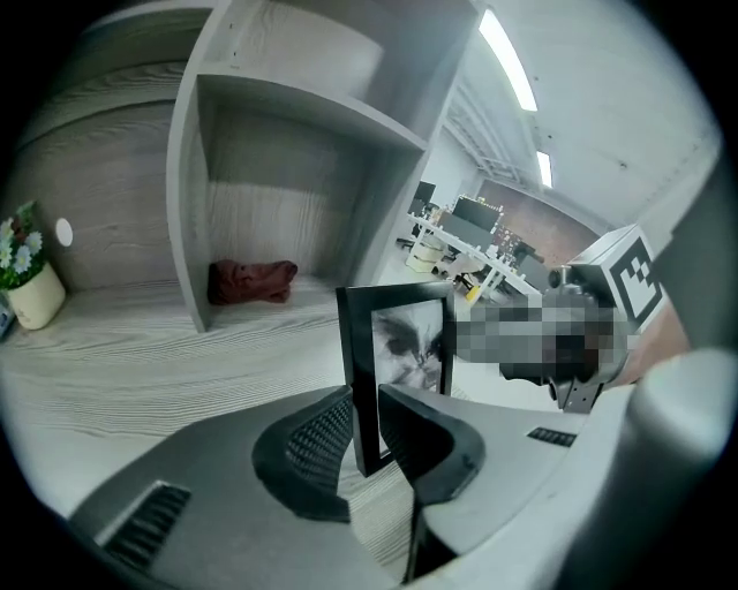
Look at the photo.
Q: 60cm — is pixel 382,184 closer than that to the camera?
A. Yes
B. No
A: A. Yes
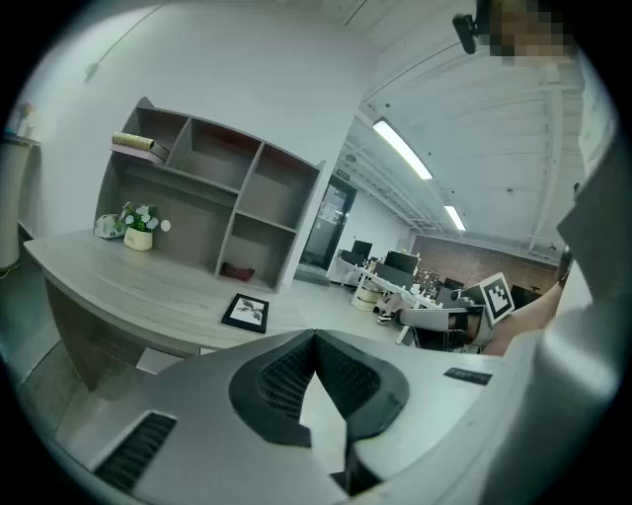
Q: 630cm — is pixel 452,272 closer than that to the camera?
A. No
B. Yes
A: B. Yes
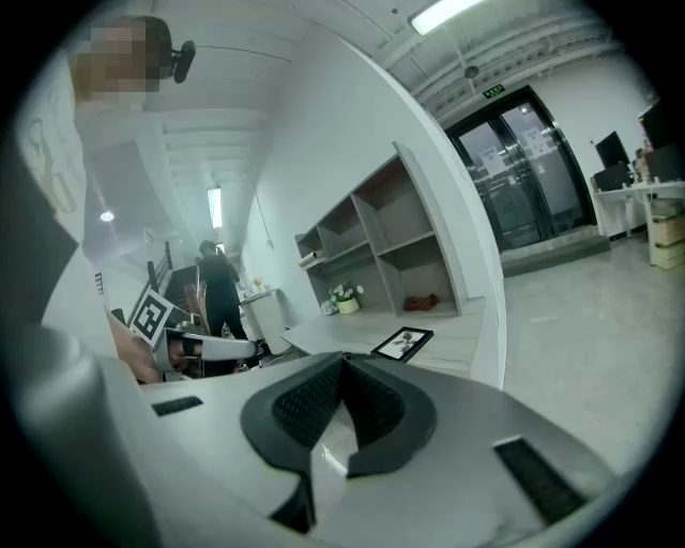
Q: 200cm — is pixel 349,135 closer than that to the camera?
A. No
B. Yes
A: B. Yes
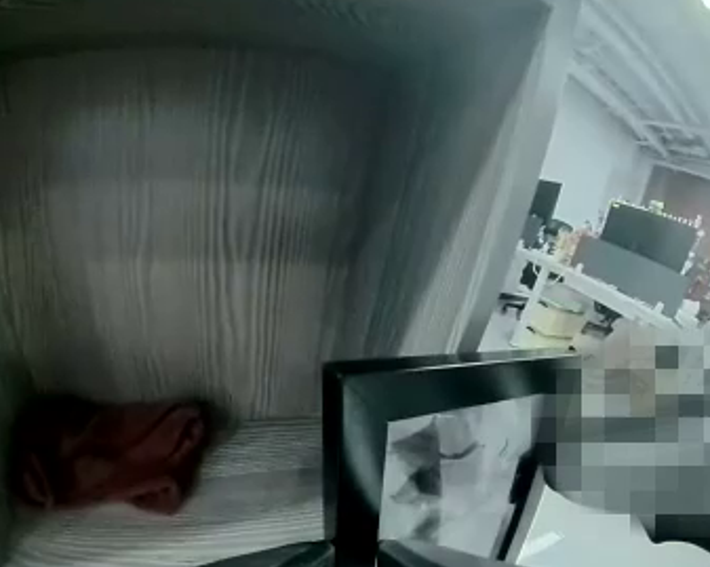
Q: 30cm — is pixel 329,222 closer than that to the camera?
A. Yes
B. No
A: A. Yes
